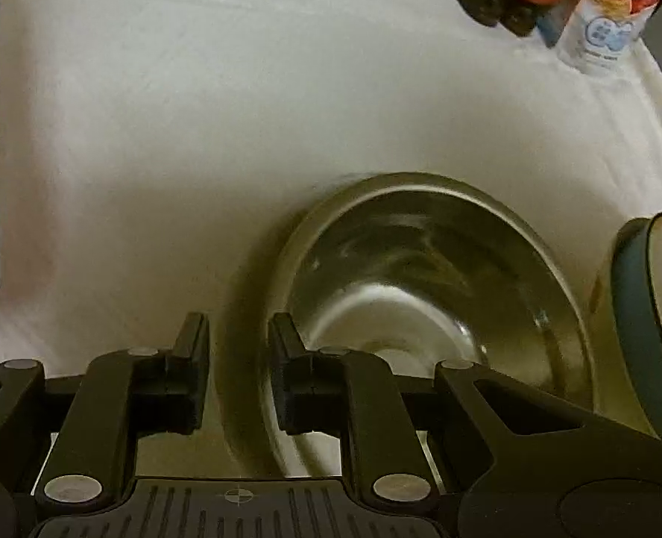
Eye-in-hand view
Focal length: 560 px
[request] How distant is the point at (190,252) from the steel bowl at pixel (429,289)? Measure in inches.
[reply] approx. 4.5 in
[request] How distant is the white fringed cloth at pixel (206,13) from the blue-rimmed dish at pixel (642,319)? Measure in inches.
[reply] approx. 11.6 in
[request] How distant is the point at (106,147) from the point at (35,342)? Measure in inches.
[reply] approx. 3.9 in
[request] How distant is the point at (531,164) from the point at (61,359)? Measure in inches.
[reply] approx. 13.4 in
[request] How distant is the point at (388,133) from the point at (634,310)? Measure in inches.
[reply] approx. 7.1 in
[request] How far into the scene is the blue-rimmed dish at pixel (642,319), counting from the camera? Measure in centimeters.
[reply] approx. 24.8 cm
